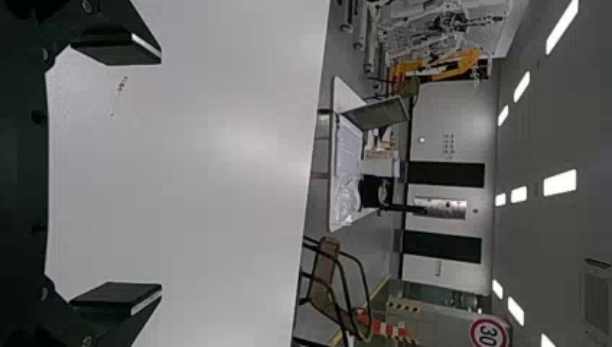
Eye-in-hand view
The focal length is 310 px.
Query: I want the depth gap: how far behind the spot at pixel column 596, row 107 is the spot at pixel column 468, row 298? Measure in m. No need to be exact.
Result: 5.4
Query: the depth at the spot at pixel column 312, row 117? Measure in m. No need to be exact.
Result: 0.7
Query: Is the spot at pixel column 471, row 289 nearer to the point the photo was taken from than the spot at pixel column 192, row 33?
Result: no
